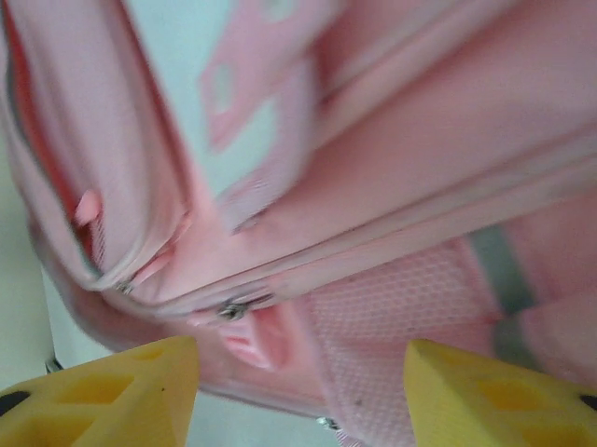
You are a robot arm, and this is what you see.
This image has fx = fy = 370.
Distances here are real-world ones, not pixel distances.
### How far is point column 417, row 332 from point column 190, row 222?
9.7 centimetres

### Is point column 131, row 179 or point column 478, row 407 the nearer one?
point column 478, row 407

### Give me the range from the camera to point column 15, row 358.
64.0 centimetres

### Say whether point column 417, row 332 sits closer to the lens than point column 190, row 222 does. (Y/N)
Y

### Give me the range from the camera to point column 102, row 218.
17.4 centimetres

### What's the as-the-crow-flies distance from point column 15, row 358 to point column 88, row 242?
63.6 centimetres

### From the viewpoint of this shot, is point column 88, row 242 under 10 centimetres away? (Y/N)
N

